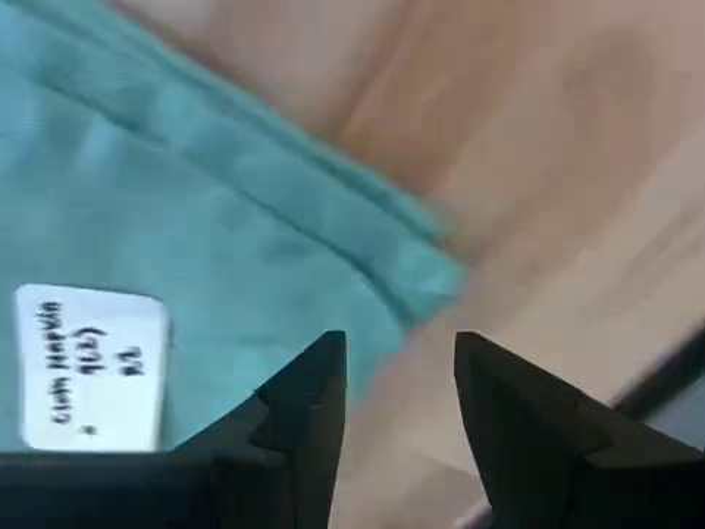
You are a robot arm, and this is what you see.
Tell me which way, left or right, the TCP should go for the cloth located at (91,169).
The answer is left.

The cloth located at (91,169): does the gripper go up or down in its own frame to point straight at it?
It's up.

